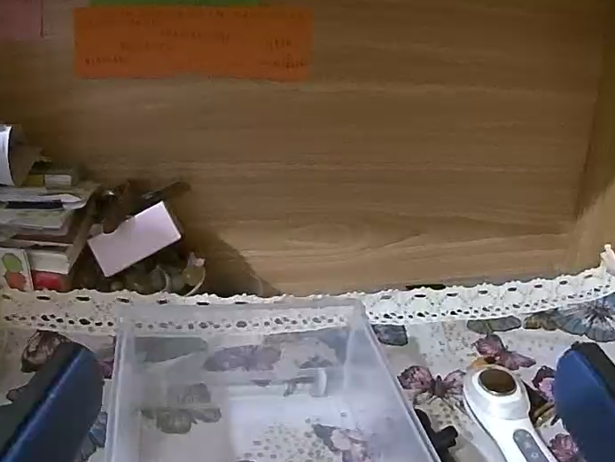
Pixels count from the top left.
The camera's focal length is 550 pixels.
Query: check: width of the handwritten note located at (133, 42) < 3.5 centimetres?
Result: no
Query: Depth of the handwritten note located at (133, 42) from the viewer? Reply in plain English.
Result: That's 43.1 centimetres.
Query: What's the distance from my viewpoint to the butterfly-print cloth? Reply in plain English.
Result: The camera is 49.2 centimetres from the butterfly-print cloth.
